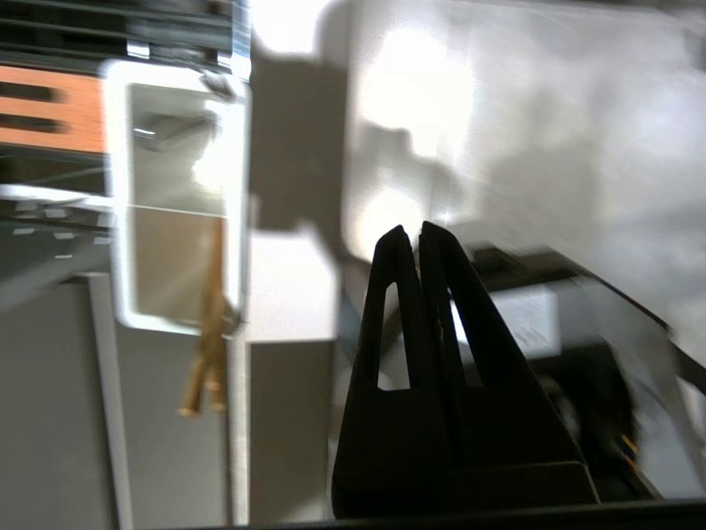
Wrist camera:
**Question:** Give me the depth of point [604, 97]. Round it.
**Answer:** 79 cm.

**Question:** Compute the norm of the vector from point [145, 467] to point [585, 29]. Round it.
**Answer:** 91 cm.

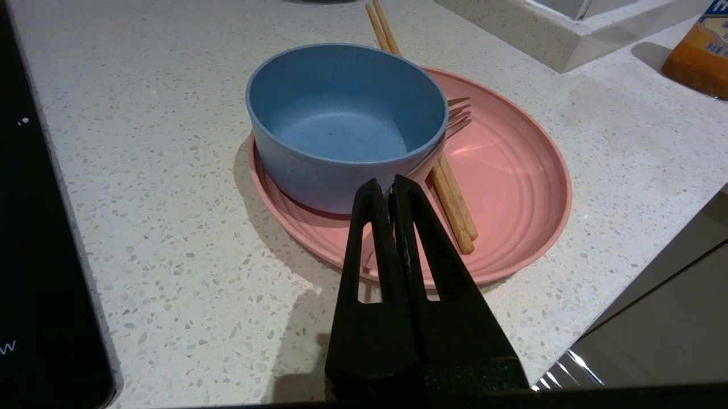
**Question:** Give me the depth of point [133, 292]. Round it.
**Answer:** 18 cm.

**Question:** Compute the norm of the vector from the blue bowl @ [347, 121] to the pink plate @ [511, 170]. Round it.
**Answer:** 11 cm.

